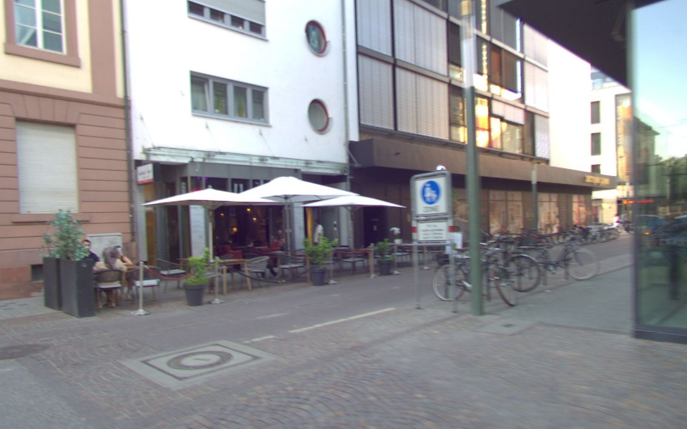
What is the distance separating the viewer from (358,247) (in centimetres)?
1599

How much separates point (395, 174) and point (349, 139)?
10.6 feet

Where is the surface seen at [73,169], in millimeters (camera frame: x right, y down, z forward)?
(-6829, -1111, 11418)

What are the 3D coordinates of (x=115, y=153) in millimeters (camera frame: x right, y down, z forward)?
(-5994, -1547, 11932)

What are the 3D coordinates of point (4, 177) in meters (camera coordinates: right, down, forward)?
(-7.66, -0.82, 10.12)

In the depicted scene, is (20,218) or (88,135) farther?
(88,135)

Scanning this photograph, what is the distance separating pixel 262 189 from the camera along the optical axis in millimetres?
12682

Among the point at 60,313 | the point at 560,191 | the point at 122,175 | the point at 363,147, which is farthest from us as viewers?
the point at 560,191

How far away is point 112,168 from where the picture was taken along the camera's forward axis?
1188cm

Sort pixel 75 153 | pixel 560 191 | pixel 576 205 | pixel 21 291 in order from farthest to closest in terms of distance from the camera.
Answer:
pixel 576 205 → pixel 560 191 → pixel 75 153 → pixel 21 291

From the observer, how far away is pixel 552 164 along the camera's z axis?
110ft

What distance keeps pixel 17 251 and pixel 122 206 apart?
2650 mm

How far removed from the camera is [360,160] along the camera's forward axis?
18181mm

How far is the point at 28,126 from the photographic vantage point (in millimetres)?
10692

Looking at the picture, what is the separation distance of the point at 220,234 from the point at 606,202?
58.6 m

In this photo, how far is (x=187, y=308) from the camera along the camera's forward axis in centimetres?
903

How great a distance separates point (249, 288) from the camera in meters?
10.7

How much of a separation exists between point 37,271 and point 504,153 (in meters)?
25.1

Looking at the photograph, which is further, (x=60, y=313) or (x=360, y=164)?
(x=360, y=164)

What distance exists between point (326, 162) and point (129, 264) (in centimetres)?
917

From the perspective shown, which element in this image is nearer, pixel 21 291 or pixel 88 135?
pixel 21 291

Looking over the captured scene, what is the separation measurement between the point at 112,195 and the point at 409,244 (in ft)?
34.4

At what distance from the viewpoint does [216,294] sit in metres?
10.8
